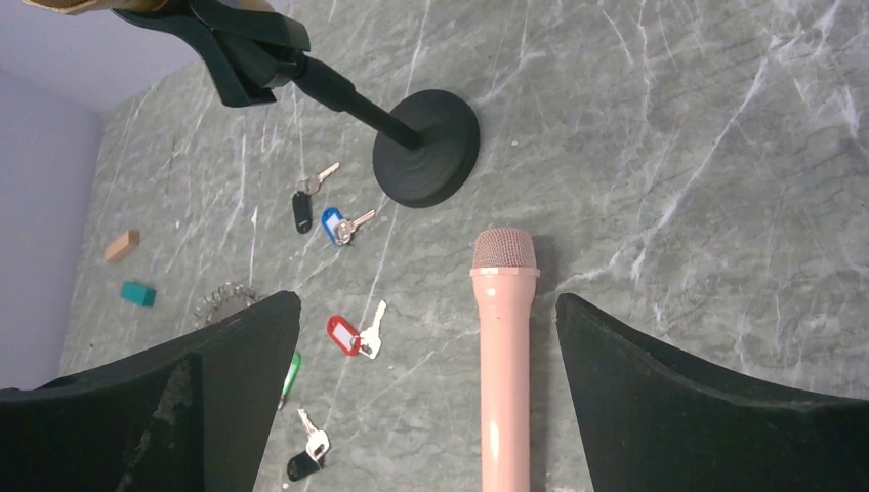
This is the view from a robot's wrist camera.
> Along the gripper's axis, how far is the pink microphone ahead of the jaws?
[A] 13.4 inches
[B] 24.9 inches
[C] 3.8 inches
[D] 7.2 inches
C
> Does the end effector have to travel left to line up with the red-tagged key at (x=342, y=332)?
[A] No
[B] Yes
B
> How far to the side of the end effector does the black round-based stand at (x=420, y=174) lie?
0.6 inches left
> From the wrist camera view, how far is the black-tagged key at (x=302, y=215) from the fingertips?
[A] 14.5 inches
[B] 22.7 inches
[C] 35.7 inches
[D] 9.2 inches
A
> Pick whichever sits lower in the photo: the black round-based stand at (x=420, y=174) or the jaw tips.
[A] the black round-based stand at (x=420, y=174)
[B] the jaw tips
B
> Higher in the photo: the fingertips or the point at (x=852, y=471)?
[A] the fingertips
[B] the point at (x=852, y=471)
A
